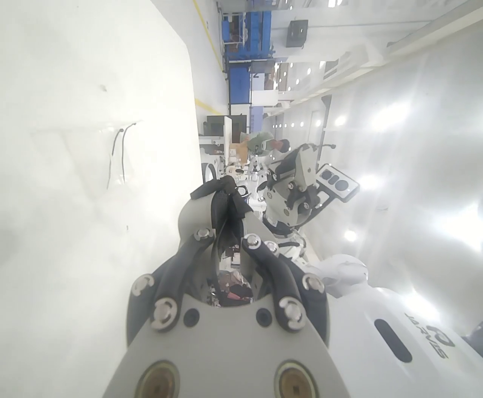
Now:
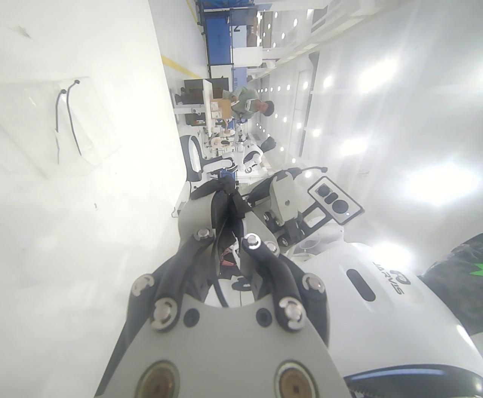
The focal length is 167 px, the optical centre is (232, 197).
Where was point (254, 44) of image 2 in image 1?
[271, 88]
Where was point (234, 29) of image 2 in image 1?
[254, 76]
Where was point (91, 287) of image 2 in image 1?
[111, 311]
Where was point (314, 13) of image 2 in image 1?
[326, 64]
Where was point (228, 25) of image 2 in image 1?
[249, 73]
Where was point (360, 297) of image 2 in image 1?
[393, 356]
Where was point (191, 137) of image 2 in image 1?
[208, 165]
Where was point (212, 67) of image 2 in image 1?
[232, 105]
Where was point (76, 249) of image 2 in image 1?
[106, 269]
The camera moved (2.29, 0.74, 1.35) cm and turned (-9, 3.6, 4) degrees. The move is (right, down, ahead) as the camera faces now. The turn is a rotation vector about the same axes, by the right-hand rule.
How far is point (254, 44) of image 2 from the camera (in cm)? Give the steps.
In image 1: (271, 88)
Lens distortion: small
Without the rotation = (271, 88) rotated by (9, -3.6, -4) degrees = (255, 45)
Parallax in x = 255 − 254 = 1 px, too small to triangulate
Estimated depth ≈ 537.5 cm
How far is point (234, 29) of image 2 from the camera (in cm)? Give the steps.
In image 1: (254, 76)
Lens distortion: small
Without the rotation = (254, 76) rotated by (9, -3.6, -4) degrees = (235, 30)
Parallax in x = 235 − 234 = 1 px, too small to triangulate
Estimated depth ≈ 499.8 cm
